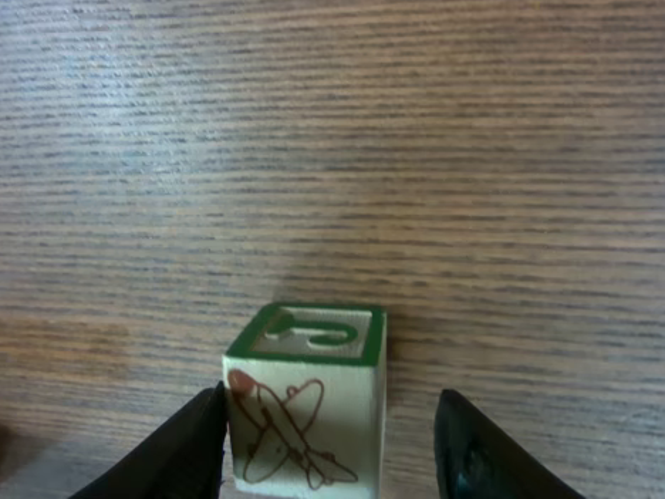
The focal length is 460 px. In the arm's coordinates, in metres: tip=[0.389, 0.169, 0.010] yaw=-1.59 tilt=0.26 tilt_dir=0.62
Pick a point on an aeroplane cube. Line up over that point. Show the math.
Aeroplane cube: at (304, 357)
Going straight down, the gripper lands at: (330, 411)
Gap right in the image ≈ -0.004 m
Gap up in the image ≈ 0.014 m
Image right, in the arm's axes = (cos(yaw), sin(yaw)) = (cos(-1.59), sin(-1.59)) = (-0.019, -1.000)
Image up, in the arm's axes = (-sin(yaw), cos(yaw)) = (1.000, -0.019)
Move = gap right · image right + gap up · image up = -0.004 · (-0.019, -1.000) + 0.014 · (1.000, -0.019) = (0.014, 0.004) m
New position = tip + move = (0.389, 0.169) + (0.014, 0.004) = (0.403, 0.173) m
Length of the move = √(0.014² + 0.004²) = 0.015 m
Lined up before moving (within 0.02 m)? 0.015 < 0.02, so yes
